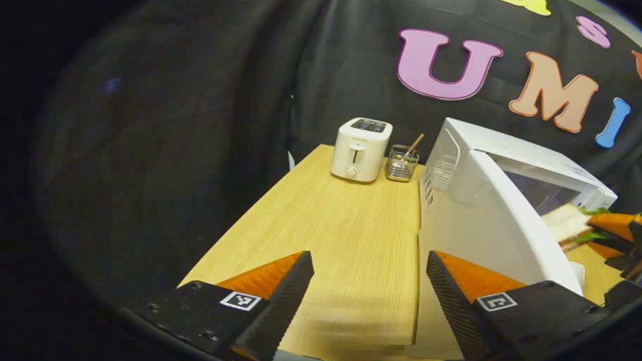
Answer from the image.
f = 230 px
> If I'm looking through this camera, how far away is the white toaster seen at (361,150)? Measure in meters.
0.523 m
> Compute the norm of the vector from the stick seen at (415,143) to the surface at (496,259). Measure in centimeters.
54.3 cm
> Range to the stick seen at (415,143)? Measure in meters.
0.629 m
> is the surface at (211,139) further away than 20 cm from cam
yes
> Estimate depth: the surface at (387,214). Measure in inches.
18.5 in
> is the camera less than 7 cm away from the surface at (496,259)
no
